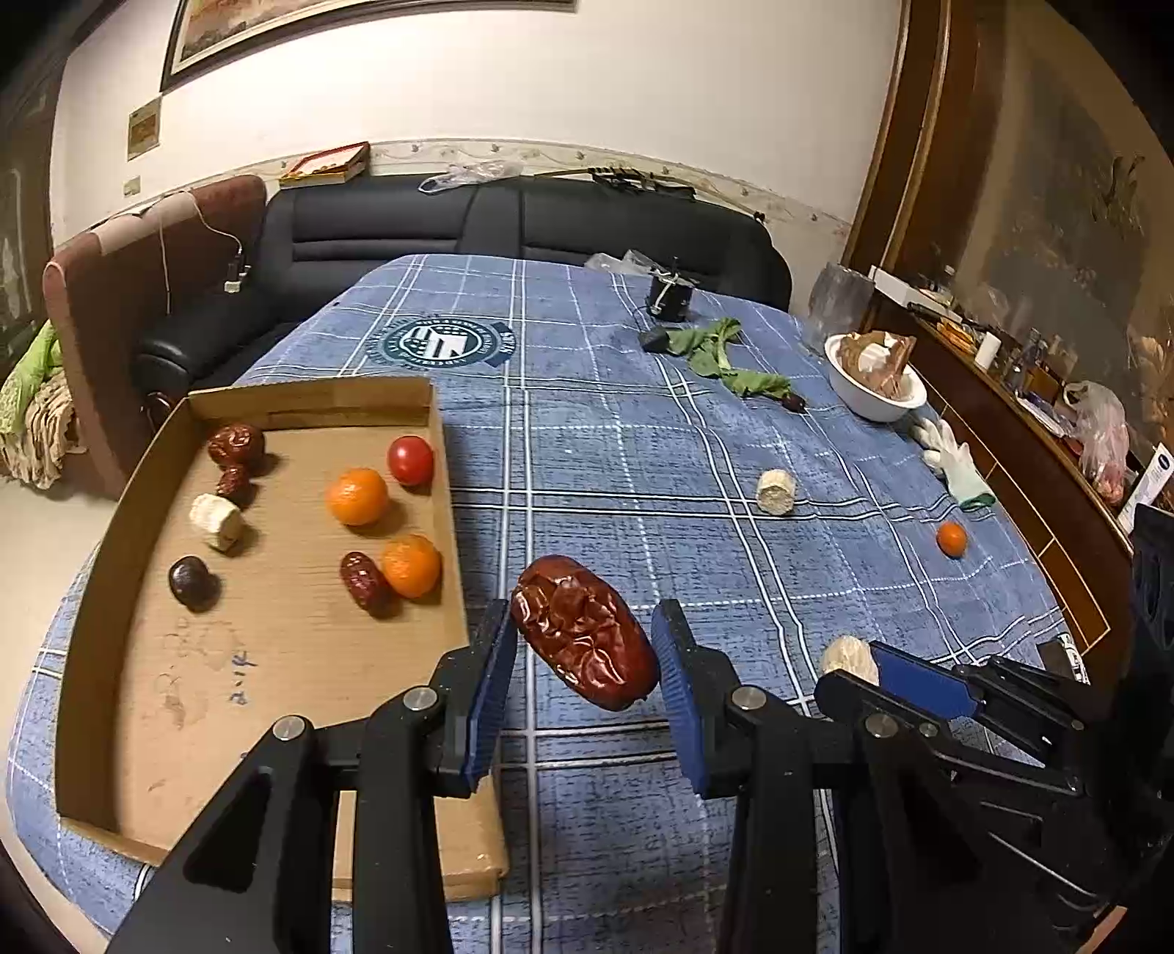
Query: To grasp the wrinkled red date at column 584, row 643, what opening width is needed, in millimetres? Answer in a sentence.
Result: The real width of the wrinkled red date at column 584, row 643 is roughly 24 millimetres.
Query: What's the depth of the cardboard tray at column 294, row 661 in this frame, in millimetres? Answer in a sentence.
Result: The cardboard tray at column 294, row 661 is at a depth of 167 millimetres.
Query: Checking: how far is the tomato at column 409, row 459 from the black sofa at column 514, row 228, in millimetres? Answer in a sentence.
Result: distance from the tomato at column 409, row 459 to the black sofa at column 514, row 228 is roughly 1205 millimetres
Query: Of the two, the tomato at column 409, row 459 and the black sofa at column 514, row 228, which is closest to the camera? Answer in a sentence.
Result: In the depth comparison of the tomato at column 409, row 459 and the black sofa at column 514, row 228, the closer one is the tomato.
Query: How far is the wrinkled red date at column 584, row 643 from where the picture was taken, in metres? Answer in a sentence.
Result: The estimated depth of the wrinkled red date at column 584, row 643 from the camera is 0.104 metres.
